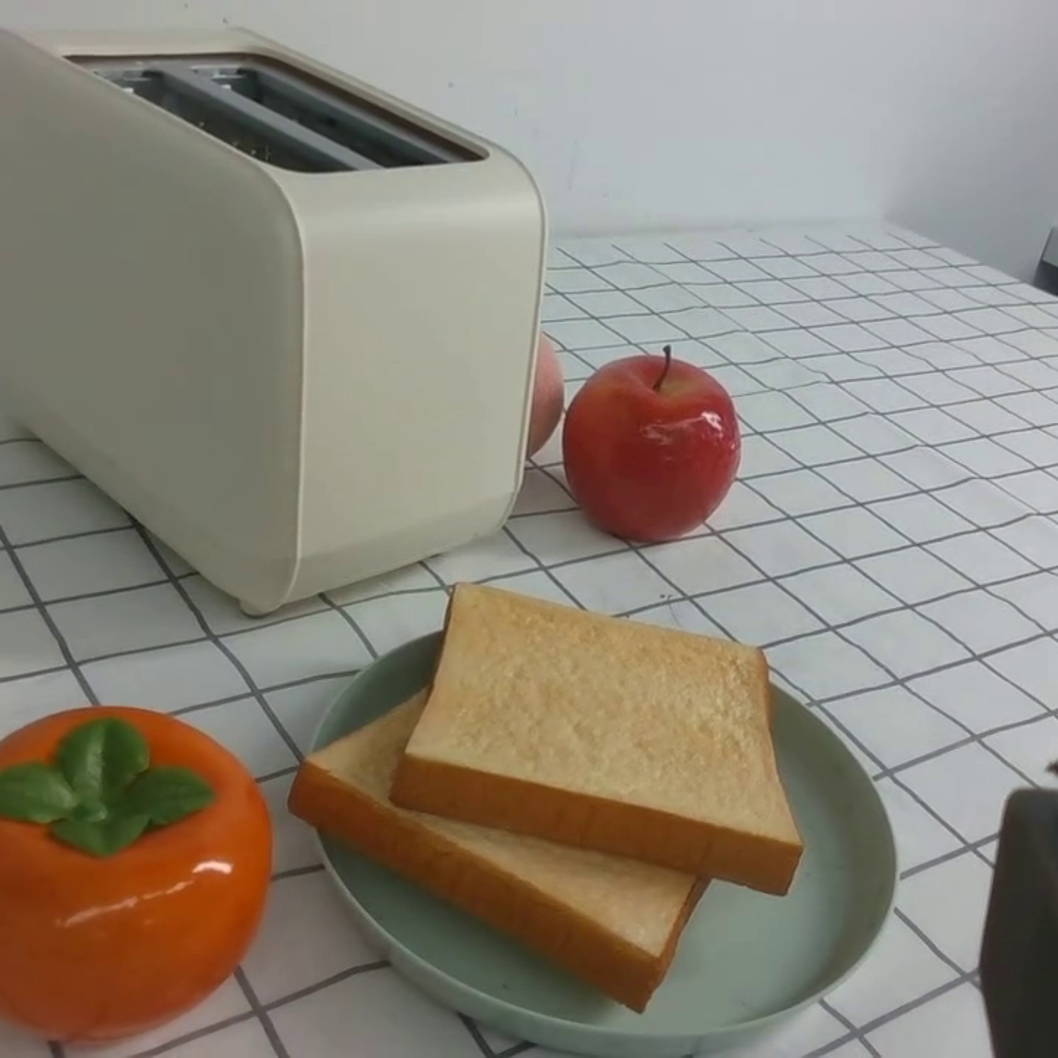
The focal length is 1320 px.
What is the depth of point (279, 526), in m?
0.446
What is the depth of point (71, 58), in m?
0.490
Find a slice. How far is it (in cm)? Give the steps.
Location: (594, 736)
Opposite edges: (429, 692), (778, 773)
Size in pixels = √((778 − 429)² + (773 − 692)²) = 358 px
True size ≈ 10.8 cm
Distance from the camera = focal length × true size ÷ size in pixels = 1320 × 10.8 ÷ 358 = 39.8 cm
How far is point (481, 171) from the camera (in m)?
0.458
